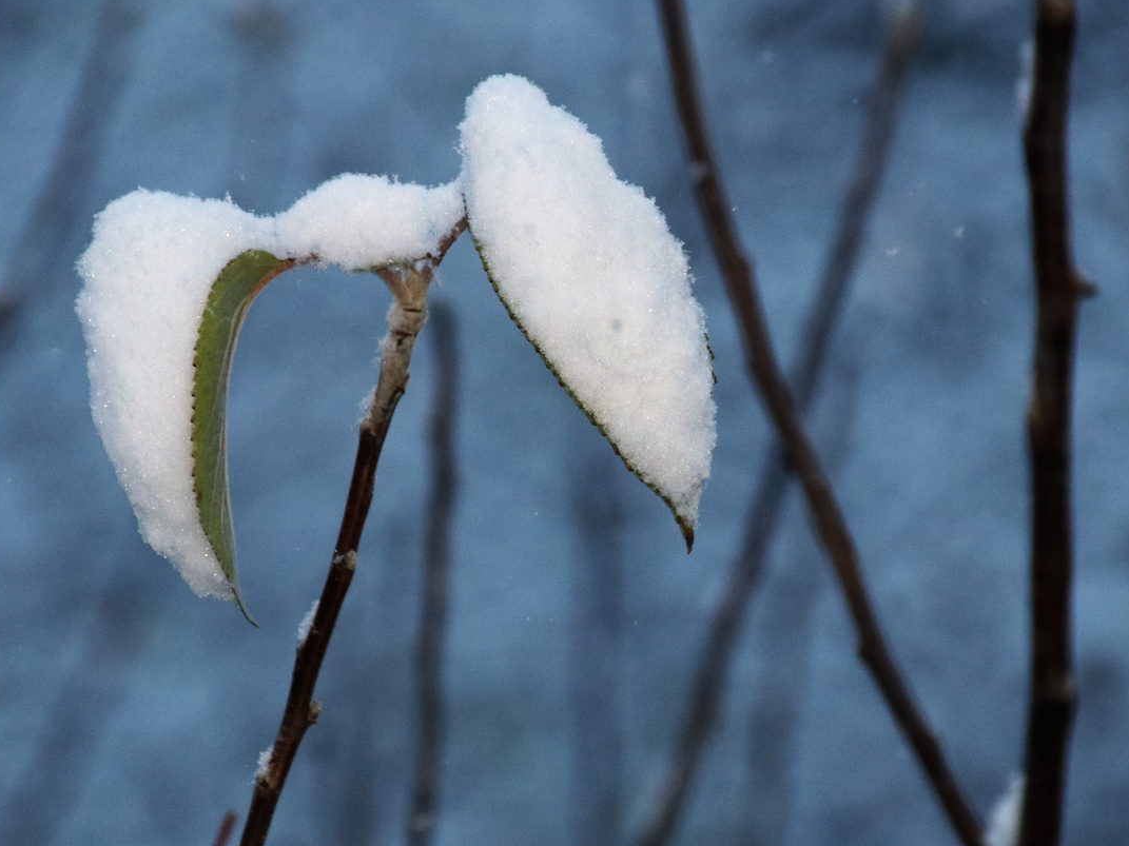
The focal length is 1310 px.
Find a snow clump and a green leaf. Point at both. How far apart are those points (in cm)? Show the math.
Snow clump: at (591, 281), depth ≈ 15.4 cm
Green leaf: at (214, 398), depth ≈ 16.1 cm
Offset across the image ≈ 4.9 cm
Depth offset = 16.1 − 15.4 = 0.7 cm
Straight-line distance = √(offset across the image² + depth offset²) = √(4.9² + 0.7²) = 4.9 cm
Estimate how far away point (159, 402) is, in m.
0.165
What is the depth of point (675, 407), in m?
0.153
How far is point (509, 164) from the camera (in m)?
0.155
